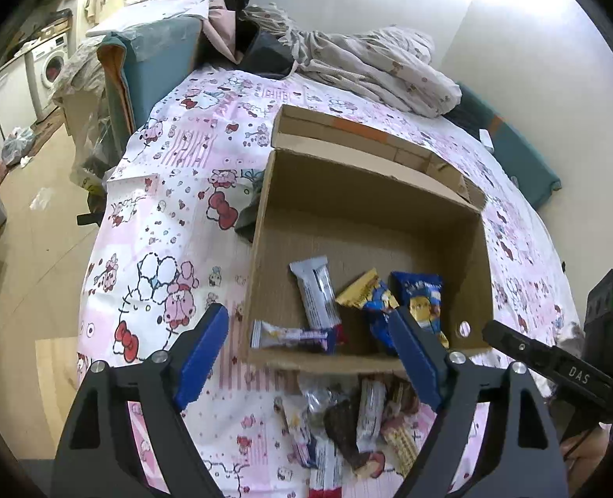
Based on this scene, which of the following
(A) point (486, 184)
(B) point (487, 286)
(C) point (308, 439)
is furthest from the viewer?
(A) point (486, 184)

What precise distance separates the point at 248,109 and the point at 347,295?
44.2 cm

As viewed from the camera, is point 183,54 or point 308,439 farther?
point 183,54

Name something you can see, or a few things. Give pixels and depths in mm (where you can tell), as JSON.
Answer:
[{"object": "white bar", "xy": [316, 293], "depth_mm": 261}, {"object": "cardboard box", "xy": [267, 213]}, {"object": "pink bedsheet", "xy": [170, 170], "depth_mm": 327}]

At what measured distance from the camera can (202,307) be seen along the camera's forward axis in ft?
0.79

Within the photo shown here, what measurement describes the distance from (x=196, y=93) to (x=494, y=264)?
0.80m

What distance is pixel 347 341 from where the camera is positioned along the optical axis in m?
0.25

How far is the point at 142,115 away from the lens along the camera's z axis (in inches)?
12.76

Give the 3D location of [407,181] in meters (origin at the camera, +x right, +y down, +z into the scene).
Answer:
(0.107, -0.071, 0.232)

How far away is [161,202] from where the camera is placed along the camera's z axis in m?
0.29

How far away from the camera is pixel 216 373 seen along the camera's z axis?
0.679ft

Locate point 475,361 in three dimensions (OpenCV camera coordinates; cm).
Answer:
(26.9, 18.1, 28.3)

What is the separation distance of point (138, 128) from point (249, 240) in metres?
0.33

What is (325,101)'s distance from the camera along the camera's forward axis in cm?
63.8

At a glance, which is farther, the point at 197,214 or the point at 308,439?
the point at 197,214

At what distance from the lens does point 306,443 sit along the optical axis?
17.2 cm

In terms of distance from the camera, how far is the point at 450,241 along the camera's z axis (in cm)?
31.1

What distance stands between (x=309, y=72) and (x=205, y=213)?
79.7 cm
